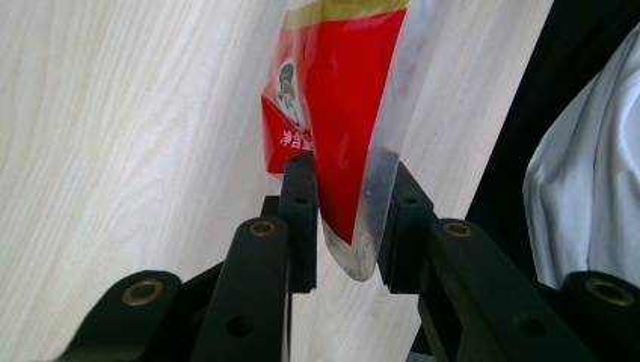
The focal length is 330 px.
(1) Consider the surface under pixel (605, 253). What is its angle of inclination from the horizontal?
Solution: roughly 68 degrees
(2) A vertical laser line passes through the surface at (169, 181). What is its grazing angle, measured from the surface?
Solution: roughly 90 degrees
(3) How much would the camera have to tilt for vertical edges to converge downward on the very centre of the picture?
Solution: roughly 1 degree
